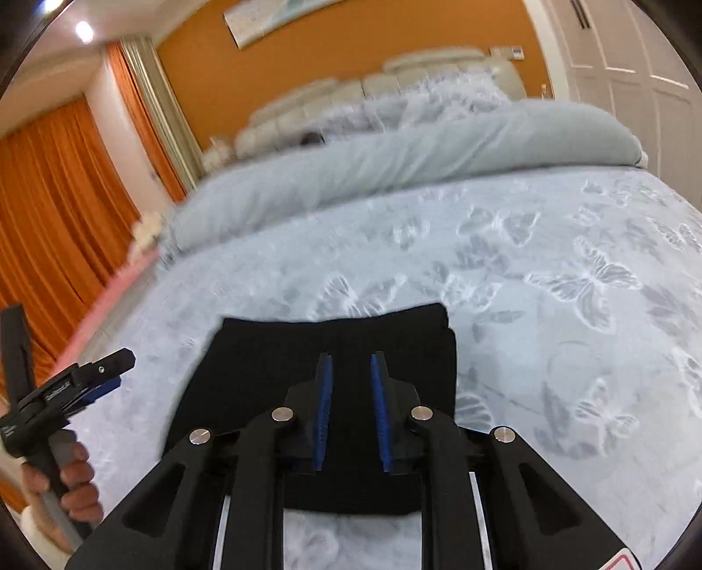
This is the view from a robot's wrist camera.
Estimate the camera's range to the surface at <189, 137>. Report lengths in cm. 172.3
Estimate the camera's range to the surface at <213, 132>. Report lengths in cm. 172.2
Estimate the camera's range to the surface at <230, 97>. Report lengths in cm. 150.9
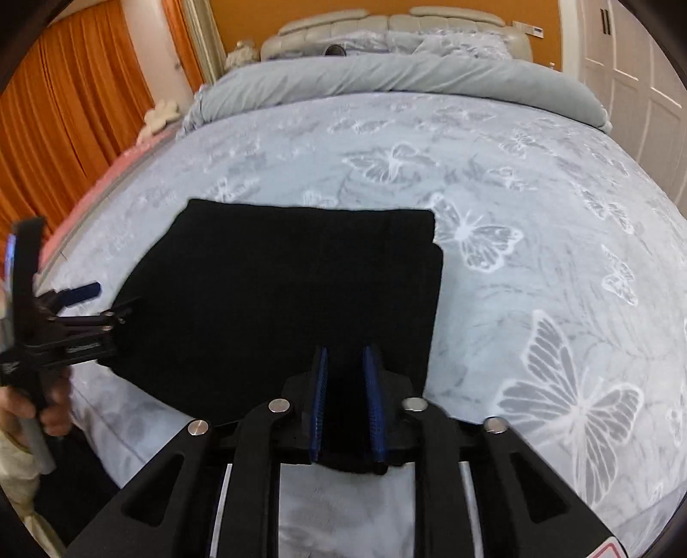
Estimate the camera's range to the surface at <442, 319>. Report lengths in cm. 18.9
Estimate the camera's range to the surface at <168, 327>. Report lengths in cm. 18.2
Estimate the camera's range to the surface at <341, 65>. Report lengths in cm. 71.2
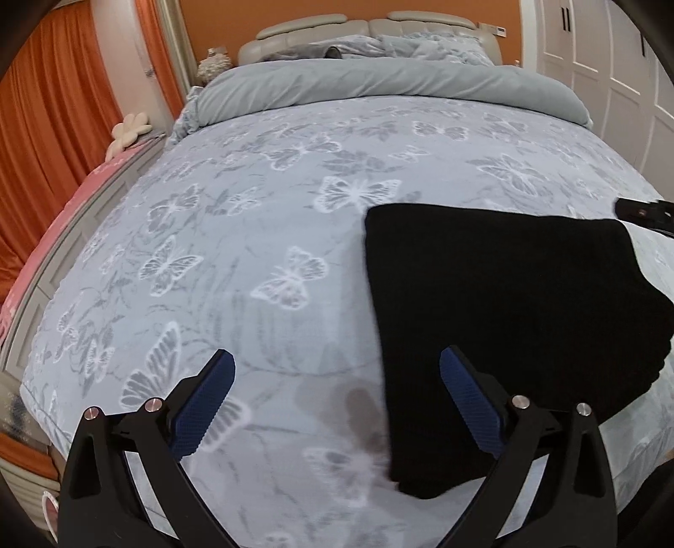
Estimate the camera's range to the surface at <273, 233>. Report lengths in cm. 30.6
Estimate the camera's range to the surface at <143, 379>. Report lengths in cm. 19.7
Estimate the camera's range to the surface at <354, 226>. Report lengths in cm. 29.2
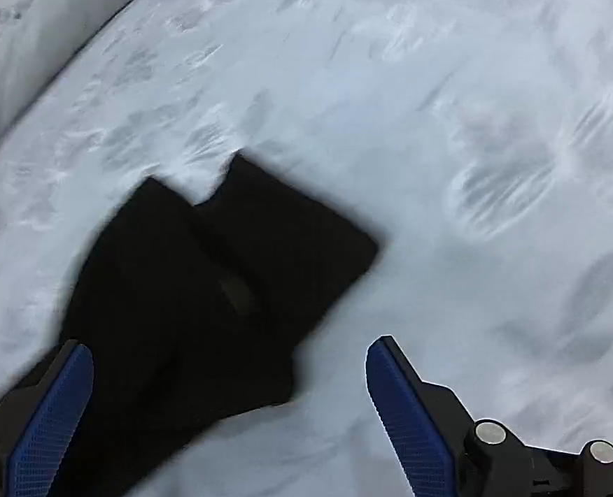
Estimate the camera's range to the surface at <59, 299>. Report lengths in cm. 31.4
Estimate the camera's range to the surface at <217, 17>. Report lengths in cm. 44.8
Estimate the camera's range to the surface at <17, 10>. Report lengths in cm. 92.9
